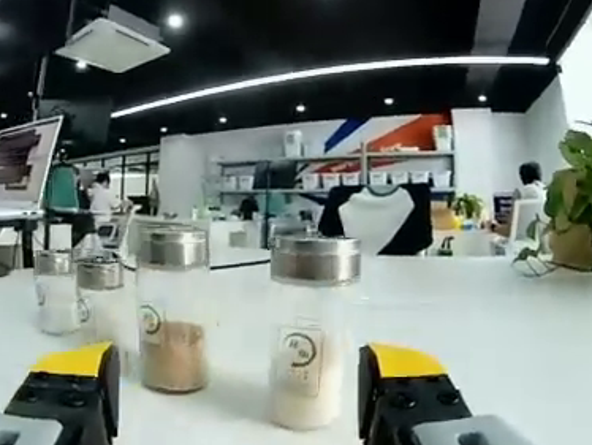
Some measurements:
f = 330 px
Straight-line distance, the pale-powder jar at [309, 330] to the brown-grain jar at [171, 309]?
0.1 m

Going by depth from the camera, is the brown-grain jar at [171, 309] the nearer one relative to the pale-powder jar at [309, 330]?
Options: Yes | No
No

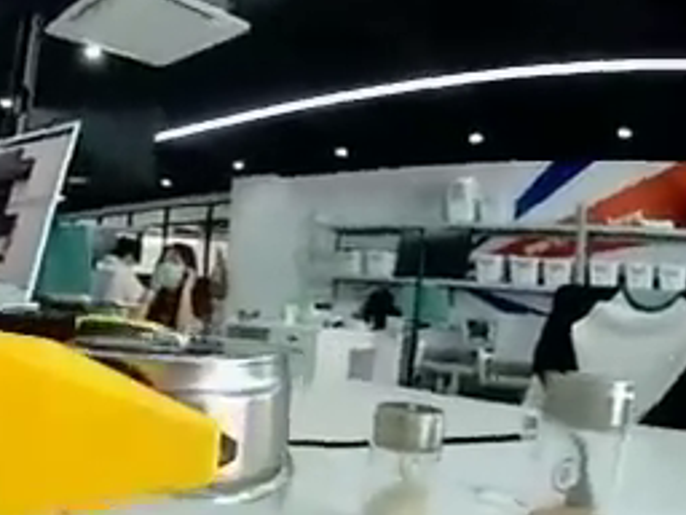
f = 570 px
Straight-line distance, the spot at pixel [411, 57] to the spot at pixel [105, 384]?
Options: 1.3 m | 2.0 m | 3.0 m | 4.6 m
4.6 m

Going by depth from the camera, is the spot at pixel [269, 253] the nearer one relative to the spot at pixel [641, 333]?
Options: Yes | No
No

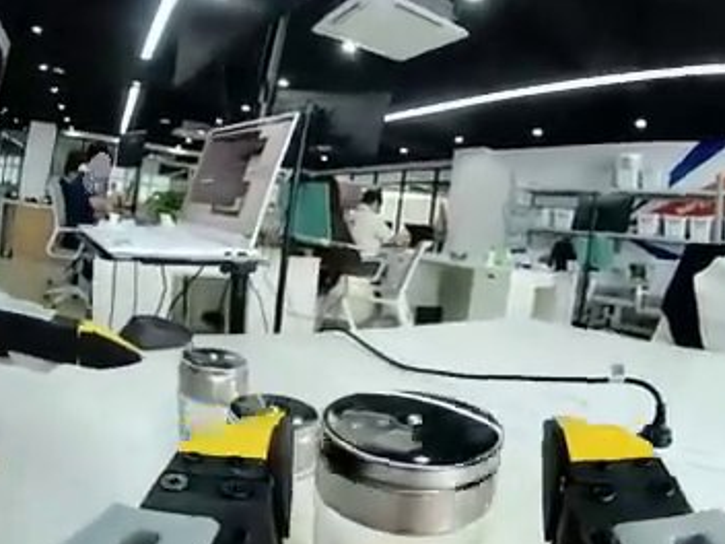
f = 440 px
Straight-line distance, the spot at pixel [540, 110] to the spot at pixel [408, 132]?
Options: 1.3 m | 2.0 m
2.0 m

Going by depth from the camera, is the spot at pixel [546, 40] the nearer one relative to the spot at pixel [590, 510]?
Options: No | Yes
No

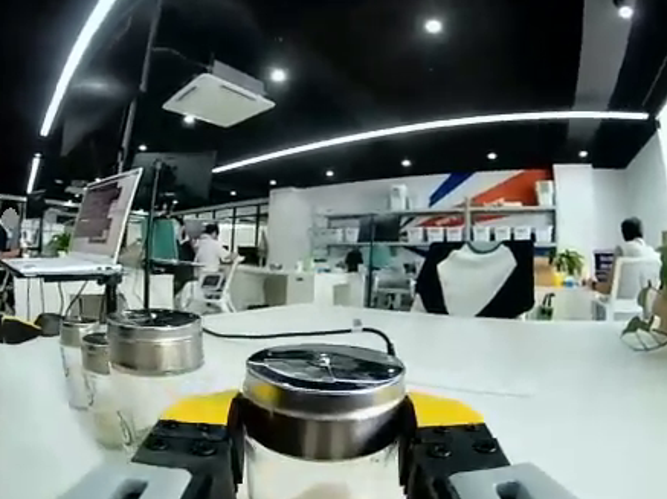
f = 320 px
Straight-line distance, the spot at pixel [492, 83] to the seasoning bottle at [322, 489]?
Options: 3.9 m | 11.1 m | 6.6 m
3.9 m

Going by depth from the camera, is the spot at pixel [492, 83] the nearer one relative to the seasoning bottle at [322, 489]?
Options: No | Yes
No

